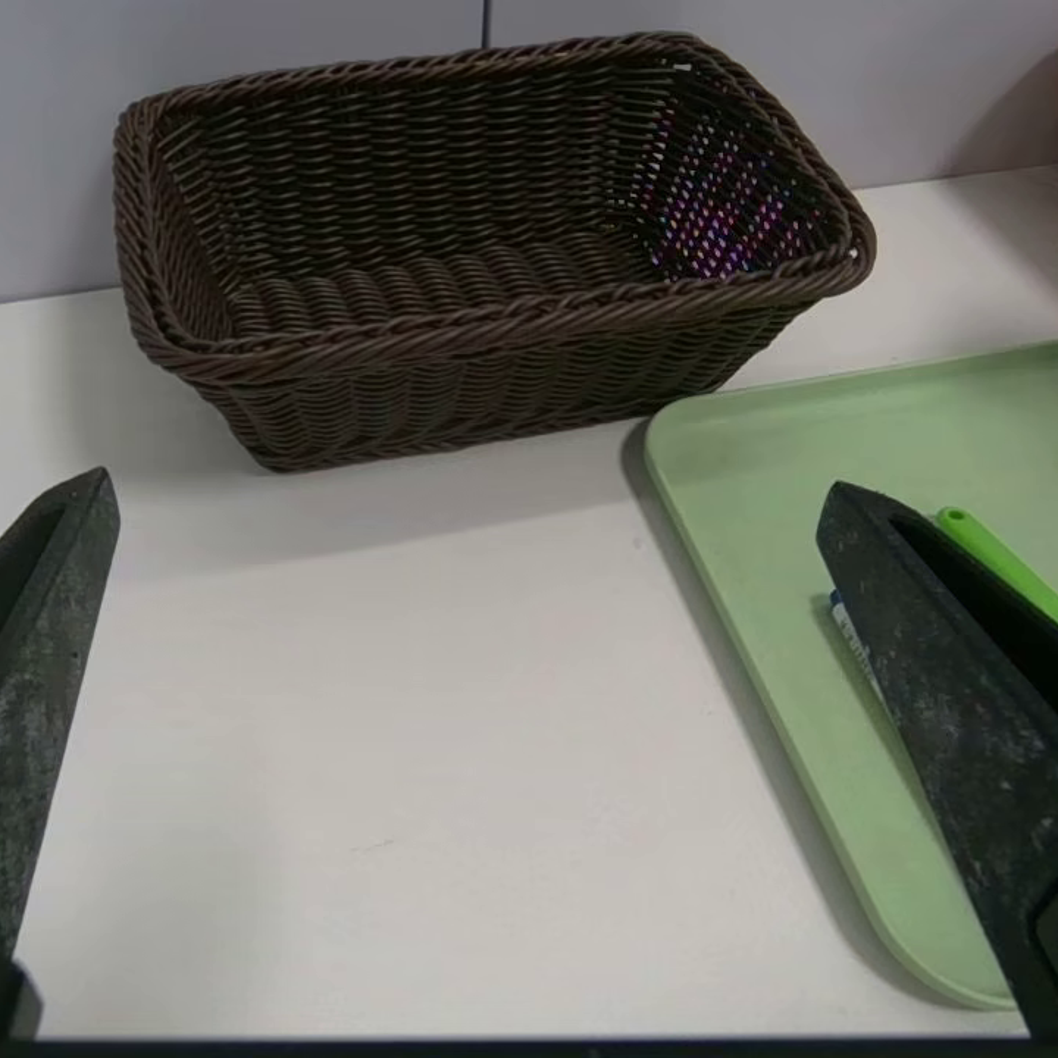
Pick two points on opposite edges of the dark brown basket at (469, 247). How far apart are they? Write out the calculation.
Physical size ≈ 29.8 cm
Opposite edges: (125, 294), (847, 192)
Size in pixels = √((847 − 125)² + (294 − 192)²) = 729 px
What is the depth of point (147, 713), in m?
0.360
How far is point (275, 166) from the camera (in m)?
0.473
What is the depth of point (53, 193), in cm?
47.9
